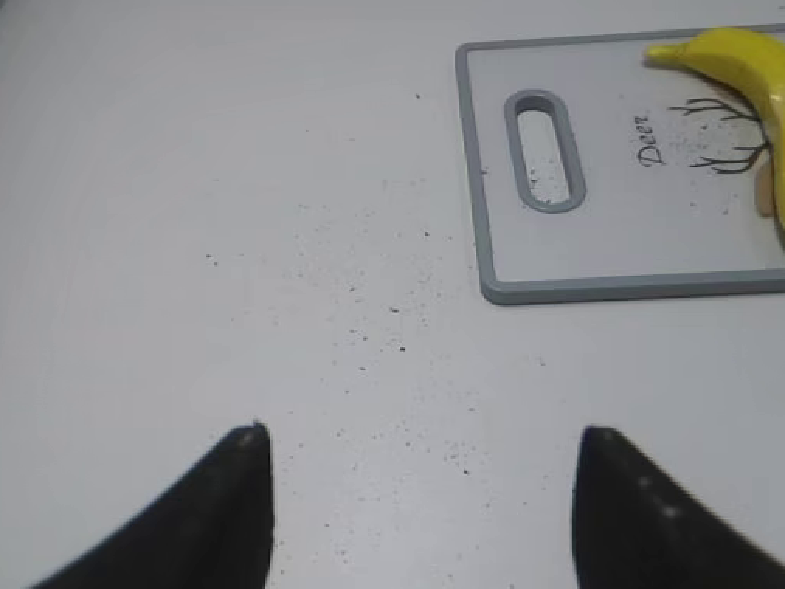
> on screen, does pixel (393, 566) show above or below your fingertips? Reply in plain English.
In the image, pixel (393, 566) is below the fingertips.
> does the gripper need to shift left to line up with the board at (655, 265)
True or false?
false
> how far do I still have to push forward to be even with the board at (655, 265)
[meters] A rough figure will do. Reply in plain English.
0.29 m from the fingertips.
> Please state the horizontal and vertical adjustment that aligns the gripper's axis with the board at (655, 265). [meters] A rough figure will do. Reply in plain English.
It's 0.13 m right and 0.06 m down in the gripper's frame.
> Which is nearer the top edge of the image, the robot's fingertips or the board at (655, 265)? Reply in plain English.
The board at (655, 265) is closer to the top edge than the robot's fingertips.
